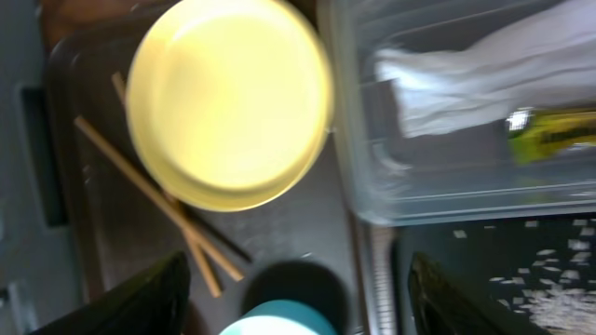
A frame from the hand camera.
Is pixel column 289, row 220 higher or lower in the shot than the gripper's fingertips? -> higher
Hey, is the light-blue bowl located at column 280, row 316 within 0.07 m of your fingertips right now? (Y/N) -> N
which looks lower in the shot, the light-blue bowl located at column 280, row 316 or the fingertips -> the light-blue bowl located at column 280, row 316
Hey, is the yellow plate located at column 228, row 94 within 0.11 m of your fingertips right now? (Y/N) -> N
